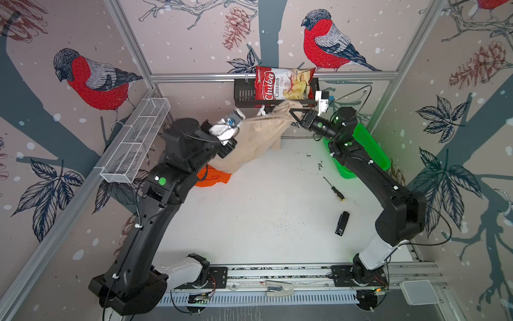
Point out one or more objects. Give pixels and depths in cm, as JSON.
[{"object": "black yellow screwdriver", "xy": [339, 196], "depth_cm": 95.9}, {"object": "grey clip tool", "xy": [275, 288], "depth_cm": 70.6}, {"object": "white square box", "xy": [415, 294], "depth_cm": 69.4}]
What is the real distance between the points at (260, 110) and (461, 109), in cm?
67.2
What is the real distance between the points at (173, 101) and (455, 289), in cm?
148.7
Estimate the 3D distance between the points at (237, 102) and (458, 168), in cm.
88.7
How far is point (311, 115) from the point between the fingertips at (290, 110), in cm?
9.8
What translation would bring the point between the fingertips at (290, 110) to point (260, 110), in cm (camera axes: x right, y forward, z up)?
-11.2, -6.6, -1.7
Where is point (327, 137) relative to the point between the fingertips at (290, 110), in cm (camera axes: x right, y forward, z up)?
12.0, -5.7, -10.9
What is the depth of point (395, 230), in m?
0.460
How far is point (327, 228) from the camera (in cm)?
86.3
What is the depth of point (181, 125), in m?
0.394
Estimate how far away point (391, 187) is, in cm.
49.3
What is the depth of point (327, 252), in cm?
82.1
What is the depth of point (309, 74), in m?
0.867
